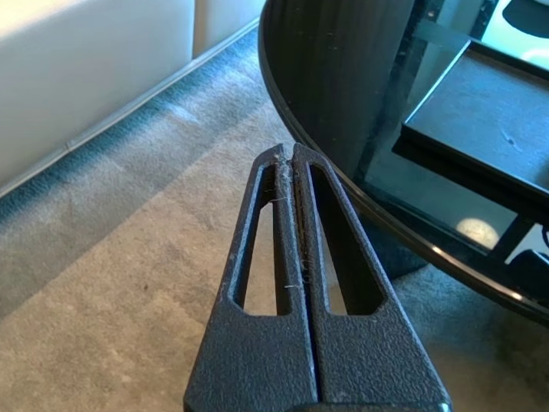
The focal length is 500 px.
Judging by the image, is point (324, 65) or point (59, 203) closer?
point (324, 65)

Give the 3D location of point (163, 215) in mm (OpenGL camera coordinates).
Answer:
(-235, -23, -1051)

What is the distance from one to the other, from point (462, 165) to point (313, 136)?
16.8 cm

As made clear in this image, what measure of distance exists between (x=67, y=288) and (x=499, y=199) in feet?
2.412

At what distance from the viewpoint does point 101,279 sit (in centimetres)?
93.0

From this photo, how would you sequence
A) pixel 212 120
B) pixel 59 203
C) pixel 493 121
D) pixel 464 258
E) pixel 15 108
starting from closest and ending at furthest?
pixel 464 258 < pixel 493 121 < pixel 15 108 < pixel 59 203 < pixel 212 120

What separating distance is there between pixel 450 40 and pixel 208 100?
0.712m

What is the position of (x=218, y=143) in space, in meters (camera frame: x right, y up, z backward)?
(-0.138, 0.151, -1.214)

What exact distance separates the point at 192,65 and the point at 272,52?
583 millimetres

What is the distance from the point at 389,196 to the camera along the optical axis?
20.71 inches

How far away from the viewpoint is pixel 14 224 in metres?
0.982

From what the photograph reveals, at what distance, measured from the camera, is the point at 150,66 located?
105.9 cm

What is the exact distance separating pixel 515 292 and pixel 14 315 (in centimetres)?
78.6

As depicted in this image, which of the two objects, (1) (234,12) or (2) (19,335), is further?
(1) (234,12)

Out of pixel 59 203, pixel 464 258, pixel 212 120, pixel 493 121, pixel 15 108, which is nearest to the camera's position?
pixel 464 258

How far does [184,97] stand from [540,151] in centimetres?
93.3

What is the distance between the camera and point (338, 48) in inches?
27.80

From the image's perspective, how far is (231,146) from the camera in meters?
1.210

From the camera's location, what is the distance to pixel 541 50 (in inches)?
30.18

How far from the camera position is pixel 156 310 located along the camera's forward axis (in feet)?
2.951

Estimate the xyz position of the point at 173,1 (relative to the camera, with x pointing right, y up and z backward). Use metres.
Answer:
(-0.207, 0.419, -1.007)

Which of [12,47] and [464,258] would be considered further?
[12,47]

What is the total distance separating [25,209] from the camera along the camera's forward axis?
3.324ft
